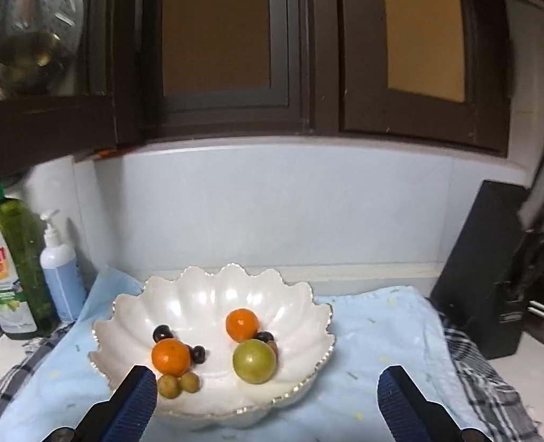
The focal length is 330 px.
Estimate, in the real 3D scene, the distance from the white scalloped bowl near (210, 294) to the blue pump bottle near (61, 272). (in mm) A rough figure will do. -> approximately 235 millimetres
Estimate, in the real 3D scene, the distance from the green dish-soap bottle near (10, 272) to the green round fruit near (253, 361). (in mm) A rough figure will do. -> approximately 378 millimetres
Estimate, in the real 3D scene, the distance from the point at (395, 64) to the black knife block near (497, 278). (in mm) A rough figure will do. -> approximately 374 millimetres
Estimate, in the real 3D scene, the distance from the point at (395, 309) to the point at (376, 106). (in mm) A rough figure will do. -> approximately 327 millimetres
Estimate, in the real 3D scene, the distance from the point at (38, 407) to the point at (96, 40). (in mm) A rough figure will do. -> approximately 480 millimetres
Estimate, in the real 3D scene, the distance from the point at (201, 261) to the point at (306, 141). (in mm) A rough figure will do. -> approximately 244 millimetres
